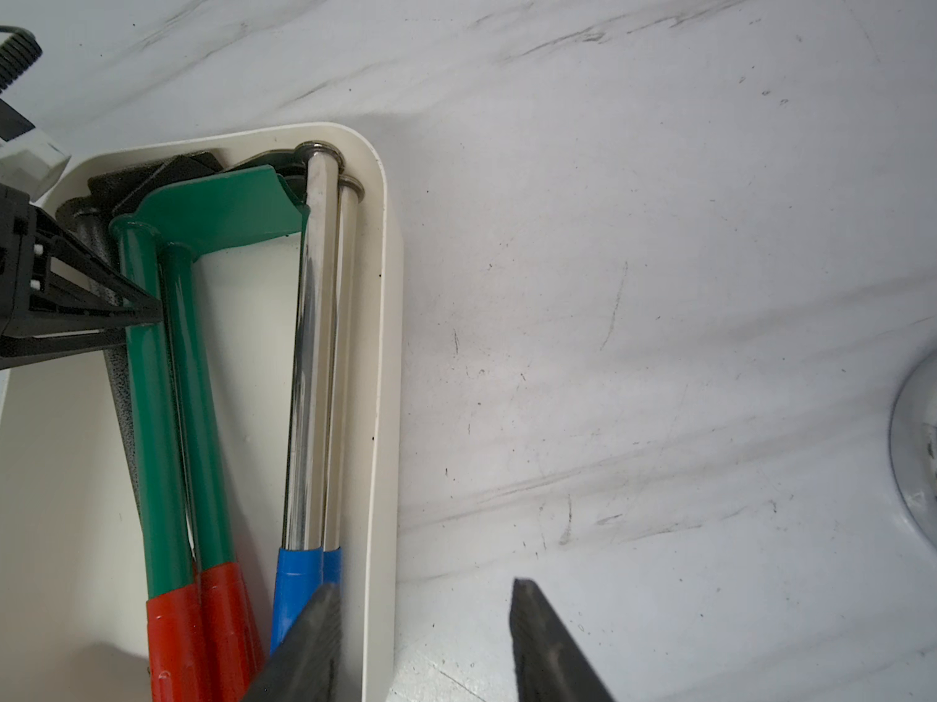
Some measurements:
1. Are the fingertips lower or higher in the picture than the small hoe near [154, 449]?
Lower.
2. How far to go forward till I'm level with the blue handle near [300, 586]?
Around 9.5 cm.
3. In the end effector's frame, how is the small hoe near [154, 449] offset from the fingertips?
Left: 17.4 cm / down: 7.3 cm / forward: 15.2 cm.
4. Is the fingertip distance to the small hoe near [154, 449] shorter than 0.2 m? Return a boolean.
False
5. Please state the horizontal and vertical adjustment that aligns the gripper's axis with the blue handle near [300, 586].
Left: 7.1 cm / down: 11.8 cm.
